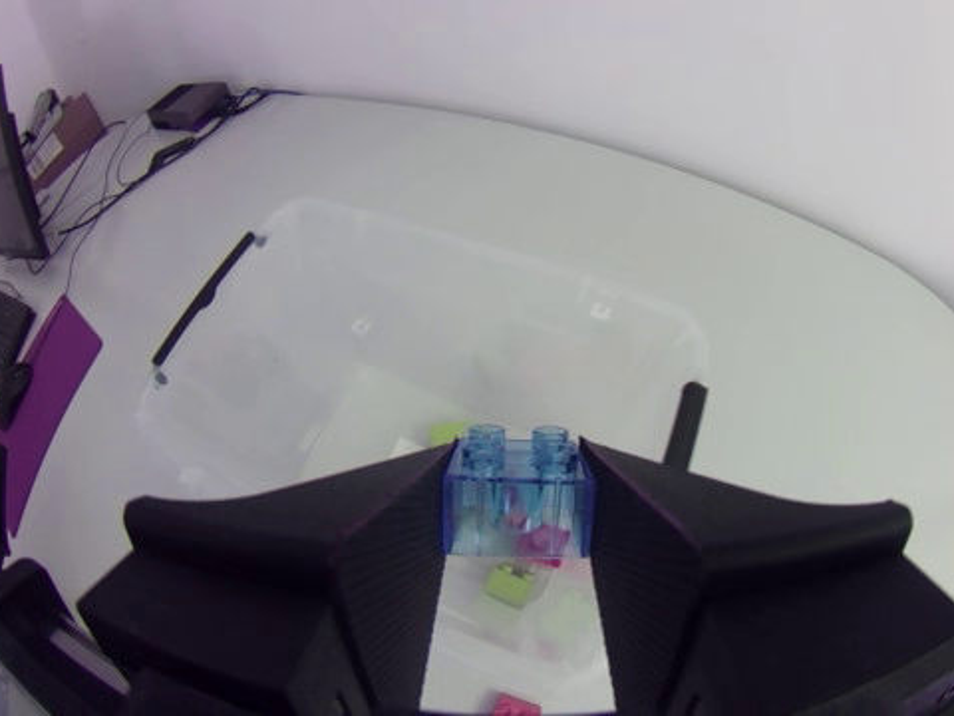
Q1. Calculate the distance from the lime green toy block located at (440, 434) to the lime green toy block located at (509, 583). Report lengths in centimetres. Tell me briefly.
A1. Close to 12.5 centimeters.

